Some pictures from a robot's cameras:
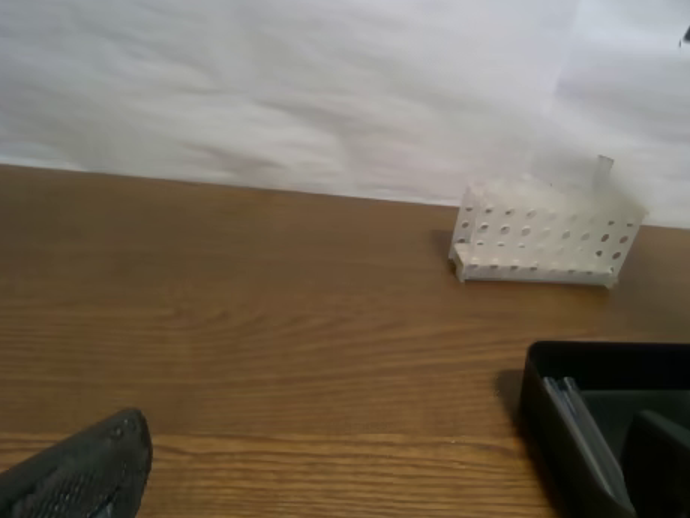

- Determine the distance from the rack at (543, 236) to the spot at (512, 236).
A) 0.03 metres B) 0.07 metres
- A
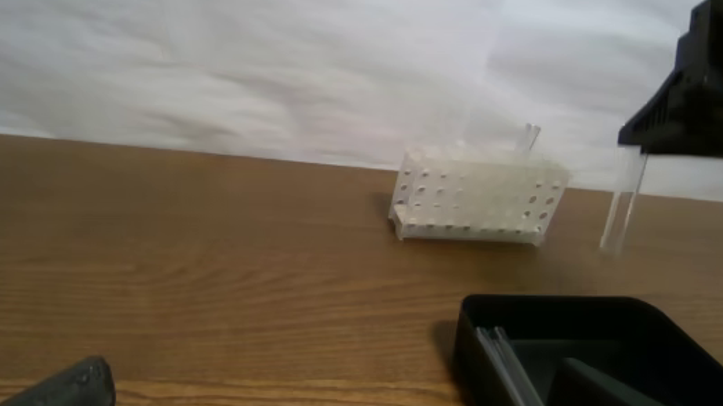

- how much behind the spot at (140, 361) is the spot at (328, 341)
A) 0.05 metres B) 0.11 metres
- A
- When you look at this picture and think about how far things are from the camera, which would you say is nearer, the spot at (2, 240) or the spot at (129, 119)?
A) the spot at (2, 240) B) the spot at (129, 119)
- A
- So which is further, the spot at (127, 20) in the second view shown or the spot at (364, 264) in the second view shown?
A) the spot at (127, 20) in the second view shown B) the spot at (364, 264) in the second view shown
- A
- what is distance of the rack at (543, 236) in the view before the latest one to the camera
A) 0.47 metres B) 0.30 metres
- A
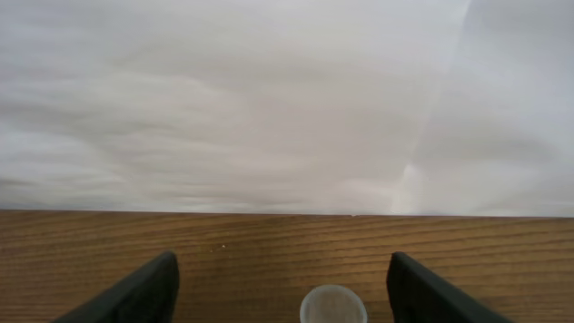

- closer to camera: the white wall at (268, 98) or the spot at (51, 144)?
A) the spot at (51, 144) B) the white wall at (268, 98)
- B
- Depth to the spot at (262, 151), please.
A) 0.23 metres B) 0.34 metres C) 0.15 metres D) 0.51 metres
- A
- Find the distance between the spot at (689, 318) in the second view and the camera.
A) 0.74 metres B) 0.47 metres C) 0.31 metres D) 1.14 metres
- B
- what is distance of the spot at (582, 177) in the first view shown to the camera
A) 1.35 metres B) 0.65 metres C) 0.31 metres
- B
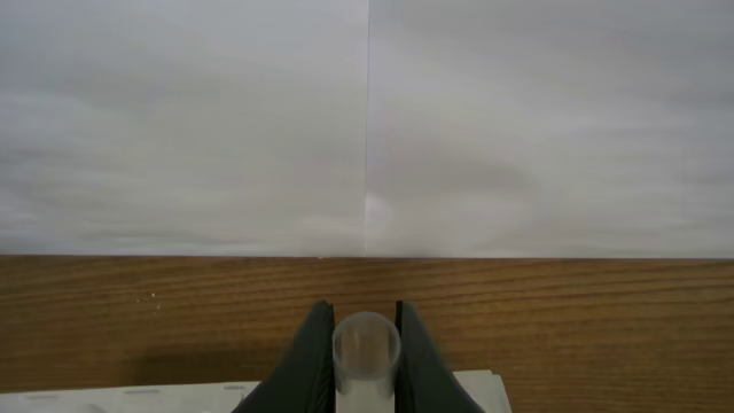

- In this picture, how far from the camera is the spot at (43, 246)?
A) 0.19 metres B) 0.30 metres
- B
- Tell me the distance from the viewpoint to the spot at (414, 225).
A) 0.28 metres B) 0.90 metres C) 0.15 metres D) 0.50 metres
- A
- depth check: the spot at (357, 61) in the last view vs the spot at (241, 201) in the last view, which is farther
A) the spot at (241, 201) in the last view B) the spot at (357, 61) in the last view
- A
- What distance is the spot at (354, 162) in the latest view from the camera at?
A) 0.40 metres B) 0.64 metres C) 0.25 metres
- C
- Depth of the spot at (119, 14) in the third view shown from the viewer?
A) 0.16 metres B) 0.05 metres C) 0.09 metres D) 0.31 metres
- A
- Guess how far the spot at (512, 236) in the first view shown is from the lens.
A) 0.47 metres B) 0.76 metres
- A
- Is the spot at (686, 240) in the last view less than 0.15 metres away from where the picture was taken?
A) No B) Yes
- A
